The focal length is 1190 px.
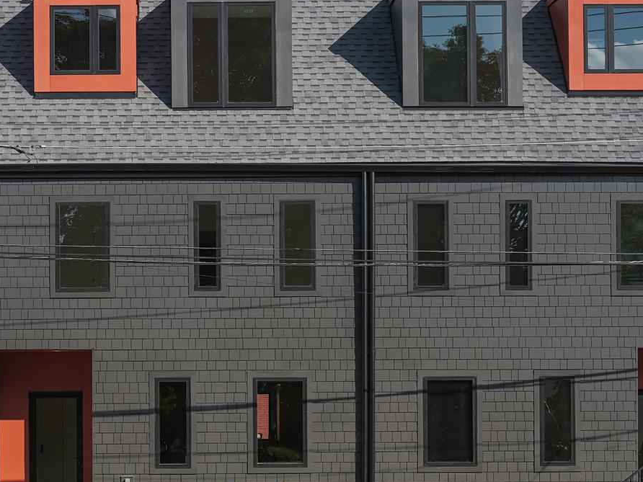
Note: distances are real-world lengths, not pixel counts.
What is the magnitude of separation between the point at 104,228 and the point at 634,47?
34.6ft

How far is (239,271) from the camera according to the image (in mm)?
21590

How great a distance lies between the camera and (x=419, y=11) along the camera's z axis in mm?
22529

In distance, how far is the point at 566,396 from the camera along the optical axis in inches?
874

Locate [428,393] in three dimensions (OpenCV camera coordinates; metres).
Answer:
(1.88, 2.71, 21.92)

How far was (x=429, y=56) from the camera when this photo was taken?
22666 mm

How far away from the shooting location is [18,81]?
2202 cm

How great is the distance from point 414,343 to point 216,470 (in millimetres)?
4194

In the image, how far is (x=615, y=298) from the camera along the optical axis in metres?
22.2

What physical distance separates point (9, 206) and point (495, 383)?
9.29 m

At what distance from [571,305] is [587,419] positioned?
2027 mm

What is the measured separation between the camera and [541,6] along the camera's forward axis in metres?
23.9

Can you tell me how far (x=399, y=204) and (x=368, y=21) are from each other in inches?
156

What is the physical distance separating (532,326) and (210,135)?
6719 mm

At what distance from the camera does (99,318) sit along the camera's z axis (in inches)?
834

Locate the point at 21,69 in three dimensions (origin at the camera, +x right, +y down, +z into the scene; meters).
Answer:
(-5.71, -3.27, 22.17)

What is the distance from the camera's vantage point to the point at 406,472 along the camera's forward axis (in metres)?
21.7

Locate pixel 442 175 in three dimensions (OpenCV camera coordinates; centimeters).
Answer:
(216, -120, 2201)
